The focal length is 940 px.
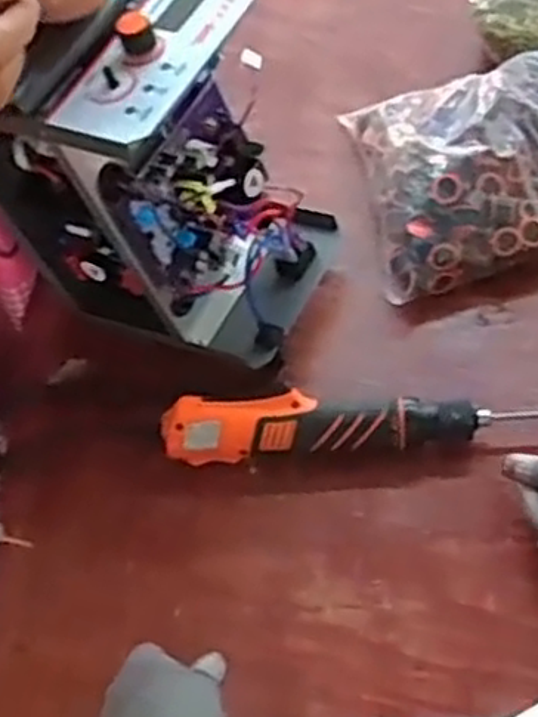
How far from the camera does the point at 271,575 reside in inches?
26.25

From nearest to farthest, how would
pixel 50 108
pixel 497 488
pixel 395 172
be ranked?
1. pixel 50 108
2. pixel 497 488
3. pixel 395 172

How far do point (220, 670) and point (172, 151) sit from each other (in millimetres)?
353

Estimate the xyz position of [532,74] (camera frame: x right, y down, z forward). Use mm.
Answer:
(225, -242, 784)

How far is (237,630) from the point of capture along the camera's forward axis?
2.112ft

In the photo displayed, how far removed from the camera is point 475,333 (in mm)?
742

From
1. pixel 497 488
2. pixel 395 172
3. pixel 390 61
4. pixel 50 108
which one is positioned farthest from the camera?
pixel 390 61

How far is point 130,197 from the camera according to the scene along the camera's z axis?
62.2 cm

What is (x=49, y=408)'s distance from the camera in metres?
0.732

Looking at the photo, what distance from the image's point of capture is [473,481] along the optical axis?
676 mm

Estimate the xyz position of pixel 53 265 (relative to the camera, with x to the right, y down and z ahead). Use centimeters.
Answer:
(-16.4, -7.1, 73.9)

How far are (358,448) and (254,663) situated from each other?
0.168 m

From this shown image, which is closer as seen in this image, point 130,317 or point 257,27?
point 130,317

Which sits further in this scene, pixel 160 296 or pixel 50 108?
pixel 160 296

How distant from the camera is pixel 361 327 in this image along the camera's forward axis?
749mm

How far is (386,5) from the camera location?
3.137 feet

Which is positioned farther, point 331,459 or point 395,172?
point 395,172

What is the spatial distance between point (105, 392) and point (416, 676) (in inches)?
12.50

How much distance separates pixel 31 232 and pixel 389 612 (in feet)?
1.238

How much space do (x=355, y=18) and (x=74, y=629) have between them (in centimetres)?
64.7

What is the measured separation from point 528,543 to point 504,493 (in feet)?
0.131

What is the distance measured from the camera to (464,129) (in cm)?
75.7

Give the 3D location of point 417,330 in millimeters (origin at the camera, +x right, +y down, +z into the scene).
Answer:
(120, -23, 747)
